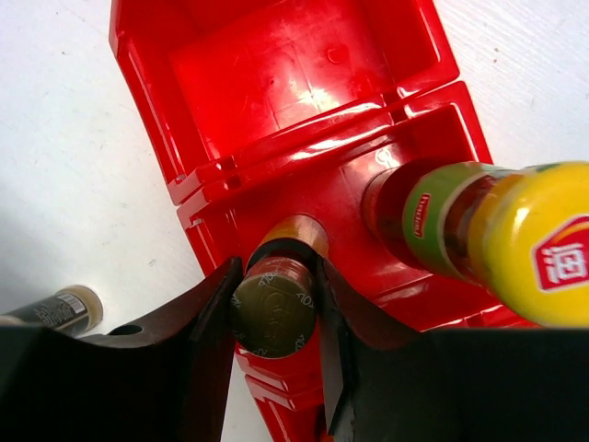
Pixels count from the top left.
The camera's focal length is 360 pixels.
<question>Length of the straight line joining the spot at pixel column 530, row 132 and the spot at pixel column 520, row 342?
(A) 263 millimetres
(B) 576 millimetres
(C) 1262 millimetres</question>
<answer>A</answer>
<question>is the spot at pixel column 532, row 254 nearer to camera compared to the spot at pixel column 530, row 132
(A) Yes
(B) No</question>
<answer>A</answer>
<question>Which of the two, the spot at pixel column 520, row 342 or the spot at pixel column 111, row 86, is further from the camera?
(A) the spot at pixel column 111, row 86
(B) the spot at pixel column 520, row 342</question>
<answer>A</answer>
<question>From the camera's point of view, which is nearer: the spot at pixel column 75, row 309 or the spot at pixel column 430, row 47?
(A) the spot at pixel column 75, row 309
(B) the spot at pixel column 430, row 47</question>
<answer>B</answer>
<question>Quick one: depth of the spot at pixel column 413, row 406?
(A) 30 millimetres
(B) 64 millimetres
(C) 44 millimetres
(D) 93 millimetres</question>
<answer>C</answer>
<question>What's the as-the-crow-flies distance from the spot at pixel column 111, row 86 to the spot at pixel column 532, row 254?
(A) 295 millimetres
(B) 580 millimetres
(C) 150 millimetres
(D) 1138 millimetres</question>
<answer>A</answer>
